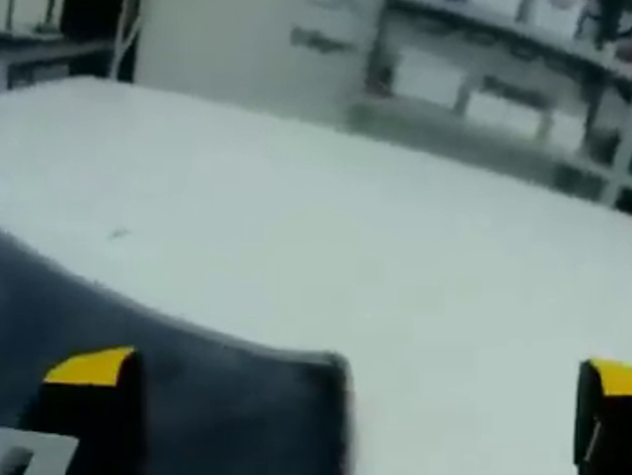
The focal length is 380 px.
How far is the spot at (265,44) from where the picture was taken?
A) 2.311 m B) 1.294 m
A
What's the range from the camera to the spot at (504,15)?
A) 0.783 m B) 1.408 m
B
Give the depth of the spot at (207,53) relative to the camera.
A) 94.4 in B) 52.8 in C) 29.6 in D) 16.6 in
A
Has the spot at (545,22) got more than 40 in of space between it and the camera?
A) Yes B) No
A
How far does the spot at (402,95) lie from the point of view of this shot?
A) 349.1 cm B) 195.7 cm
B
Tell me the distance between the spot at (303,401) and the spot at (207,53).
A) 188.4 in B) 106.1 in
B
